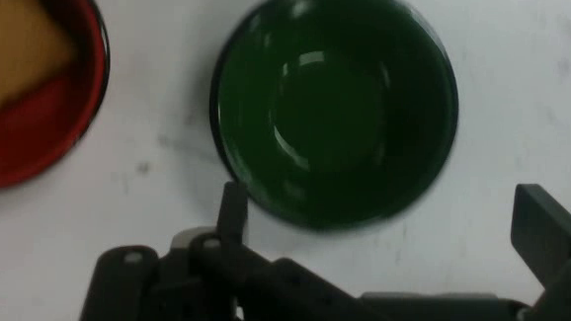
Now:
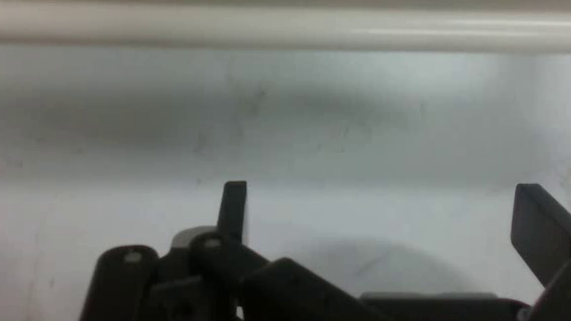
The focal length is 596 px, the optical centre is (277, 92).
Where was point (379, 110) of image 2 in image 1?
out of view
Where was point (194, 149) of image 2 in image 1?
out of view
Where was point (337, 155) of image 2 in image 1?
out of view
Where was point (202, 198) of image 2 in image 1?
out of view
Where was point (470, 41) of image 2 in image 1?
out of view
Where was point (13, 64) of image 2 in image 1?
out of view
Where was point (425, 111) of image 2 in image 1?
out of view
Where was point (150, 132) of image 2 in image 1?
out of view
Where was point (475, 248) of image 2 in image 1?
out of view
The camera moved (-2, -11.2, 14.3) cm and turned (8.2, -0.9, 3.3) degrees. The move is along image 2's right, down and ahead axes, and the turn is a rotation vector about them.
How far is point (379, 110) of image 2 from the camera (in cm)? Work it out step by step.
Same point in image 1: out of view, so can't triangulate
Estimated depth ~ 32.3 cm
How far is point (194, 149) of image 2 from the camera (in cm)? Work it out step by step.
Same point in image 1: out of view, so can't triangulate
Estimated depth ~ 31.5 cm
